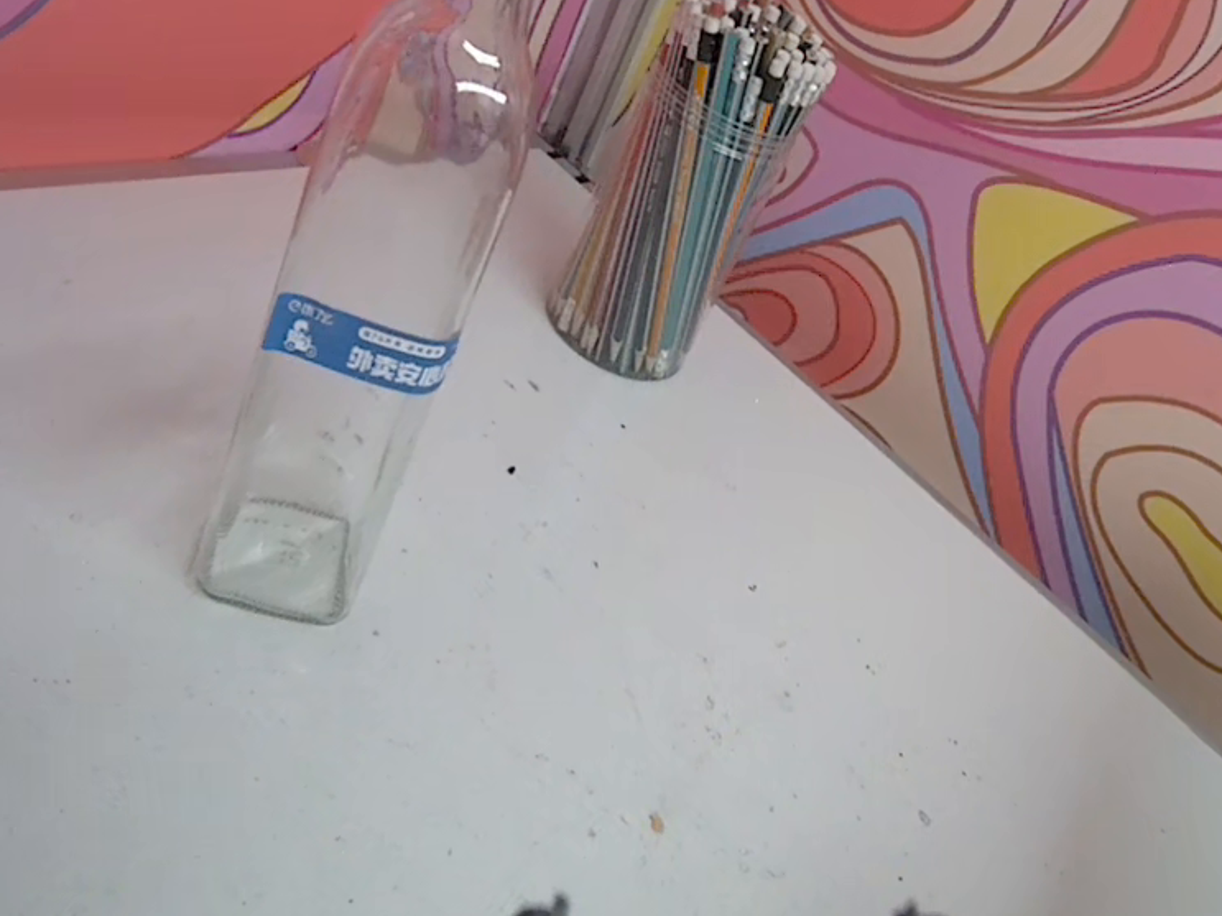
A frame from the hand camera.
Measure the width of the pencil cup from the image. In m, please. Roughly 0.078 metres
